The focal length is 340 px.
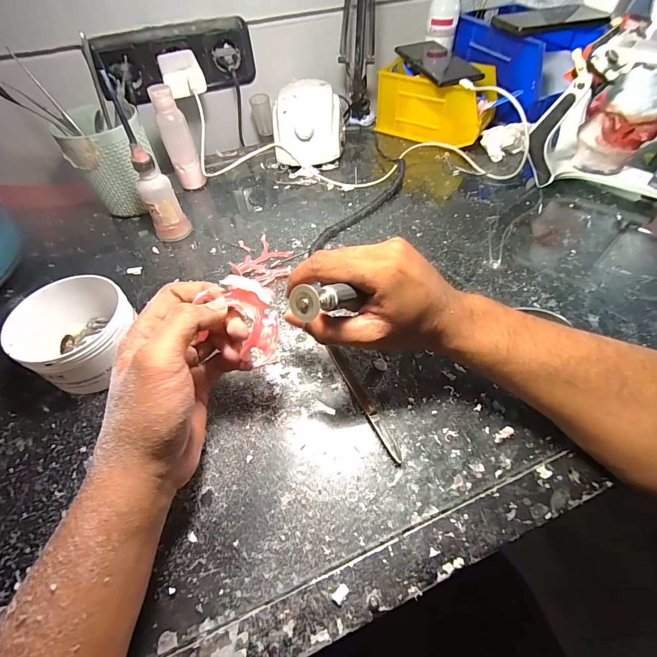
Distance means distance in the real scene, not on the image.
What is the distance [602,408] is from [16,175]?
29.26 inches

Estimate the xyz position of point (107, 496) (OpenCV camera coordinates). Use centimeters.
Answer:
(-11.5, 8.7, 17.7)

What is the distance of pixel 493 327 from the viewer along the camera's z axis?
25.0 cm

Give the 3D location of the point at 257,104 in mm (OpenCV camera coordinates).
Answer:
(-110, -348, 531)

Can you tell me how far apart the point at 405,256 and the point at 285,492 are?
0.19 metres

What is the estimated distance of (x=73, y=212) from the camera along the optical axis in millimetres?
487

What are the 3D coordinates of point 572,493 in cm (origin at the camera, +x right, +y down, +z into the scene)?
(17.8, 12.1, 24.9)

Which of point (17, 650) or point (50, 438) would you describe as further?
point (50, 438)

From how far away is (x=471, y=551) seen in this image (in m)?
0.23

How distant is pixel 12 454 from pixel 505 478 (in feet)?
1.28

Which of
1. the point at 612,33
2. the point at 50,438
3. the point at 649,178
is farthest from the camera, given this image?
the point at 649,178

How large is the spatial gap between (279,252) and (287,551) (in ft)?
1.00

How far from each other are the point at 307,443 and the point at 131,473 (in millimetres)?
130

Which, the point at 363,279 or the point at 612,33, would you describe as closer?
the point at 363,279

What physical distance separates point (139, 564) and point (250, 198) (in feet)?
1.42

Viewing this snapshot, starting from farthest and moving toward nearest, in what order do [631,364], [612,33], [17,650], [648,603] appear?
1. [648,603]
2. [612,33]
3. [631,364]
4. [17,650]

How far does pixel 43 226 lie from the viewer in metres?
0.47

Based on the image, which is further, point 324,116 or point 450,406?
point 324,116

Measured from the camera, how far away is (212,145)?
0.57 meters

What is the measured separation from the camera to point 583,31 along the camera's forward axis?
54.2 cm

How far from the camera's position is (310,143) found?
50.4cm

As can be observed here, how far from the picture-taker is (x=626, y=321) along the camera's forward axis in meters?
0.34

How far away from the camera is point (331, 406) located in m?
0.29
